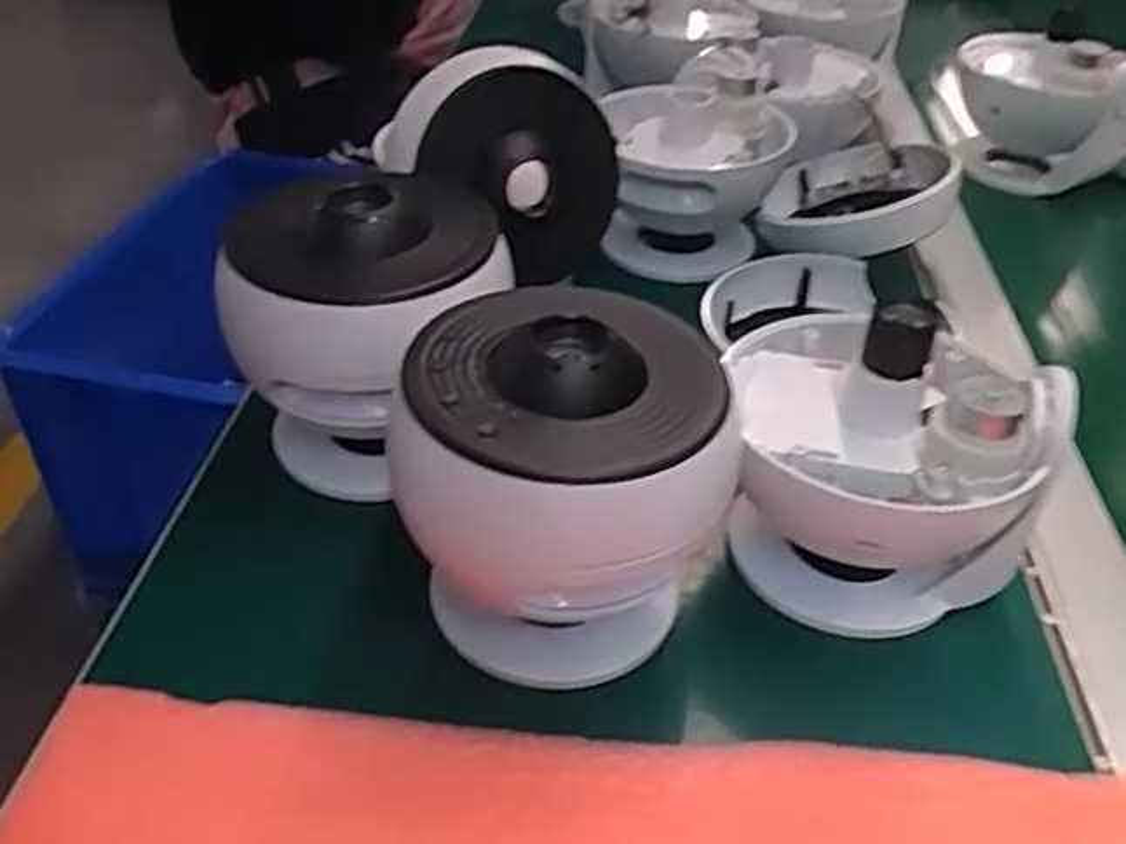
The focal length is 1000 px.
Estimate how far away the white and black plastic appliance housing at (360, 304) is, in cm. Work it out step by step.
Edges: (364, 172), (364, 502)
True size: about 13.6 cm
Apparent size = 502 - 172 = 330 px
Depth = focal length * true size / apparent size = 1000 * 13.6 / 330 = 41.2 cm
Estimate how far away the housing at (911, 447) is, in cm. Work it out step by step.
Edges: (860, 262), (860, 639)
True size: about 14.3 cm
Apparent size = 639 - 262 = 377 px
Depth = focal length * true size / apparent size = 1000 * 14.3 / 377 = 37.9 cm
